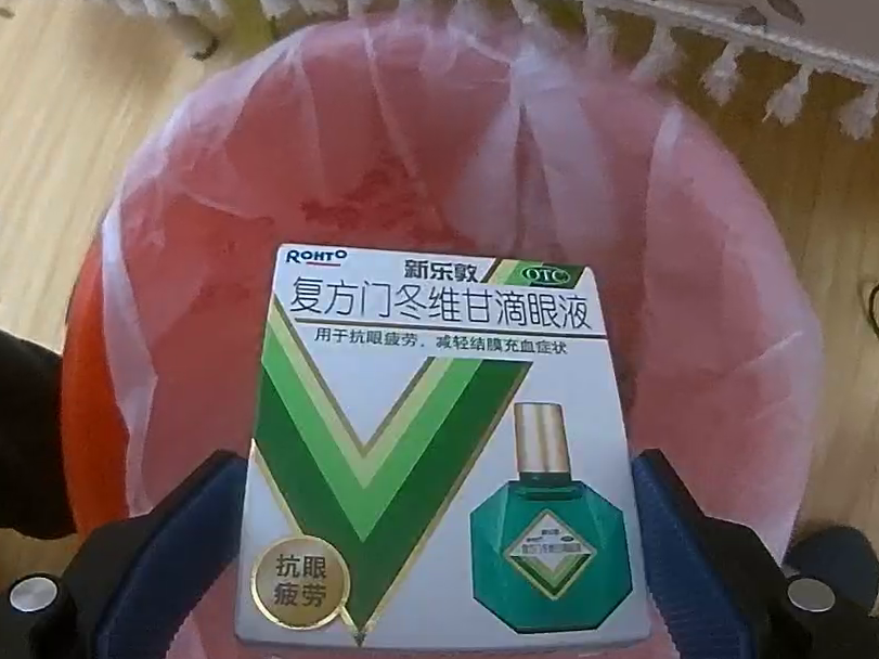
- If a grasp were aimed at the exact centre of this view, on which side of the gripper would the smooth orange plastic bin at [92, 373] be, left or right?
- left
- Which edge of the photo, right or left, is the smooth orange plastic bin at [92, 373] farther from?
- right
